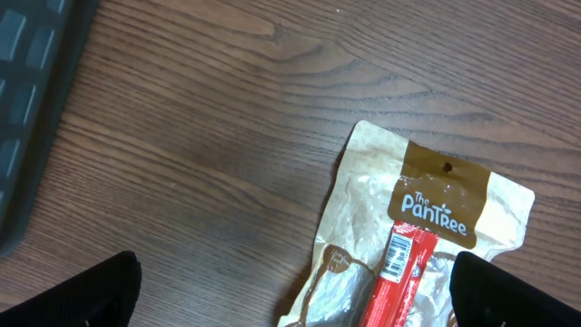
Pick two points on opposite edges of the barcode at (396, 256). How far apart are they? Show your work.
True size ≈ 3.2 cm
Edges: (390, 279), (403, 236)
Apparent size = sqrt((403 - 390)^2 + (279 - 236)^2) = 45 px
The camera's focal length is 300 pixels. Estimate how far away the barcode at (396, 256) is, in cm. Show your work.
Distance from the camera = focal length * true size / apparent size = 300 * 3.2 / 45 = 21.3 cm
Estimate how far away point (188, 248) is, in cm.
24.0
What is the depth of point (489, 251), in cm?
22.6
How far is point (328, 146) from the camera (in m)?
0.23
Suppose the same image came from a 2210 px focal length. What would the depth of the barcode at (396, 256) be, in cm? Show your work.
Distance from the camera = focal length * true size / apparent size = 2210 * 3.2 / 45 = 157.2 cm
